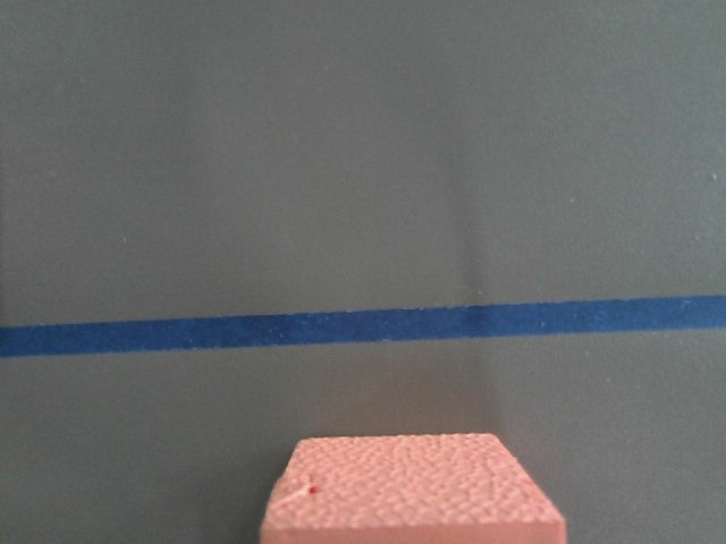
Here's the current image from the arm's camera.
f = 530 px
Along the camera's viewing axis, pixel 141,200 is 17 cm out.
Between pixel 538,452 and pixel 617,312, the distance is 5 cm.
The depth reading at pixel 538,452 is 16 cm.
